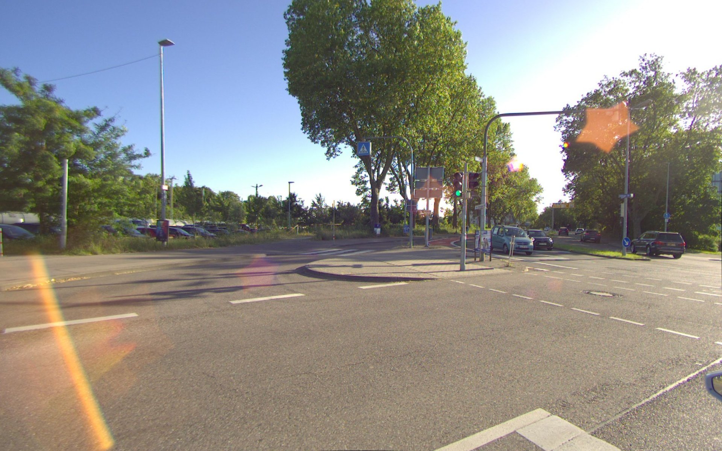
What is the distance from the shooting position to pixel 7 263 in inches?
403

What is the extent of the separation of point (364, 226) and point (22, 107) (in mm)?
26568

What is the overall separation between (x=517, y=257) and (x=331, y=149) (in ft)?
92.2

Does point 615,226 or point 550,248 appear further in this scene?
point 615,226

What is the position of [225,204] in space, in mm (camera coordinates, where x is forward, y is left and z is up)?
(36410, 13603, 2242)

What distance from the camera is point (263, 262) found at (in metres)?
13.1

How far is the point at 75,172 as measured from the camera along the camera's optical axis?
1643cm

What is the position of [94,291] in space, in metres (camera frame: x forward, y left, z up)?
(7.60, 5.52, -1.24)

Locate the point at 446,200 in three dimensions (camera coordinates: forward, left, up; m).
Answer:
(65.14, -14.60, 4.70)

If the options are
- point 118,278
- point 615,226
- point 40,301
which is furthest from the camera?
point 615,226

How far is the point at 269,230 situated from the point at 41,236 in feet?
49.5

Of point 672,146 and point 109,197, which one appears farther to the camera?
point 672,146

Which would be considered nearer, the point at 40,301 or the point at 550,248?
the point at 40,301

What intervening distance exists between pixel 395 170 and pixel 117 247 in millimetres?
35225

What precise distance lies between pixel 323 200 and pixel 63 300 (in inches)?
1691

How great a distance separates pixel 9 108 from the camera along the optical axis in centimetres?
1316

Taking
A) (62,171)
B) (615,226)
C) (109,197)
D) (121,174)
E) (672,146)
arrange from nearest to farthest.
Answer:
(62,171) < (109,197) < (121,174) < (672,146) < (615,226)

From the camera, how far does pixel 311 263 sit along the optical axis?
1184 cm

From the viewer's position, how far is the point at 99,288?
782 centimetres

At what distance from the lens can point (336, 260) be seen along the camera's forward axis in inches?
500

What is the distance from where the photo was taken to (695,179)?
40.5 m

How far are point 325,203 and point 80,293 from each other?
42351 mm

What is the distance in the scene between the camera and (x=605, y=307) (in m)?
7.02
